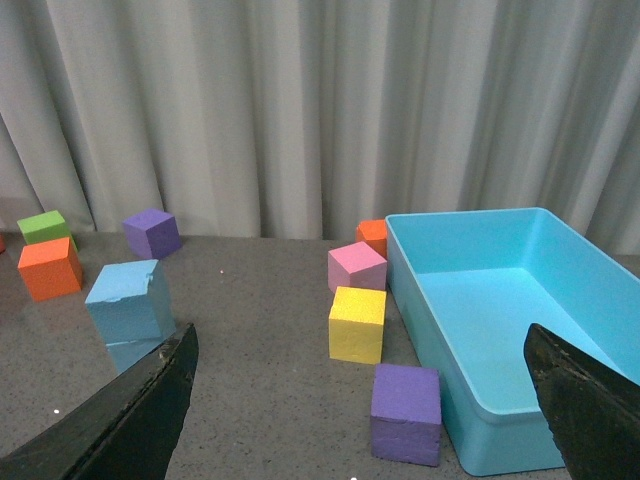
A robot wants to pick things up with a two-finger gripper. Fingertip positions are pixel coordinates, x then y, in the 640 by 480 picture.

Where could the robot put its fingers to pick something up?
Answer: [[18, 279], [85, 260]]

